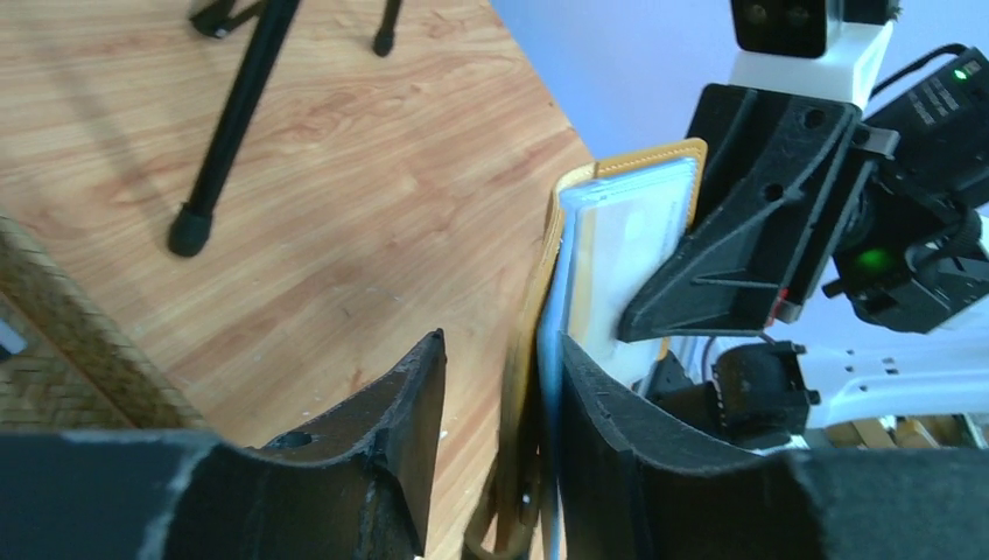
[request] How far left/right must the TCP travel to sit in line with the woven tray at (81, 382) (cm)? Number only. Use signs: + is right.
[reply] -17.9
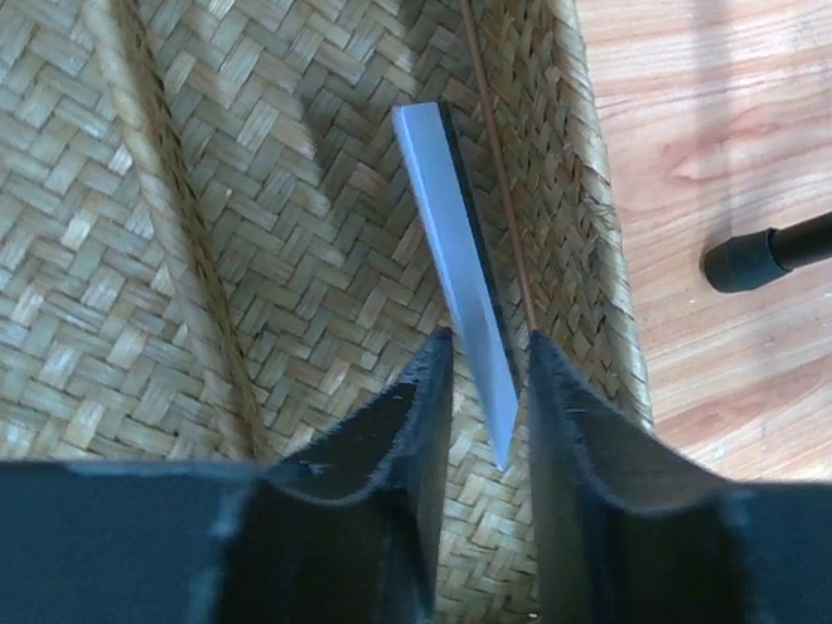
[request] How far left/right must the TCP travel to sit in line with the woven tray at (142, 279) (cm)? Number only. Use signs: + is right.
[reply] -8.7
